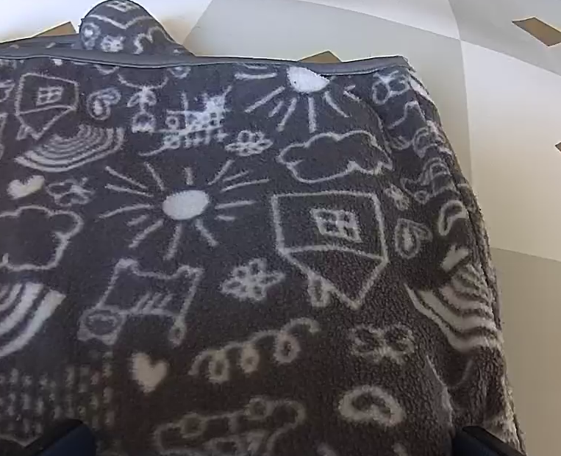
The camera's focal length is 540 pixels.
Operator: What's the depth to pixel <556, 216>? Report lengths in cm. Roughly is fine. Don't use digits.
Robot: Twenty-four centimetres.
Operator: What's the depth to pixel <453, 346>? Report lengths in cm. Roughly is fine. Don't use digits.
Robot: Sixteen centimetres.
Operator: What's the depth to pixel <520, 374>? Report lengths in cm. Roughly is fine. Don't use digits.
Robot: Eighteen centimetres.
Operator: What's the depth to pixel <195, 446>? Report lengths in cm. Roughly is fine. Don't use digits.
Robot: Thirteen centimetres.
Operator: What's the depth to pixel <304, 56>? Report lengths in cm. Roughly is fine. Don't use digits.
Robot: Thirty-three centimetres.
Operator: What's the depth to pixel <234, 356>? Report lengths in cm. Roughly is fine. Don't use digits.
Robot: Fifteen centimetres.
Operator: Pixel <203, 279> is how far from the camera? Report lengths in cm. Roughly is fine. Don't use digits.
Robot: Seventeen centimetres.
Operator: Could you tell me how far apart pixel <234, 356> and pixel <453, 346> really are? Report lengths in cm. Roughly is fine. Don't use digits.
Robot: Seven centimetres.
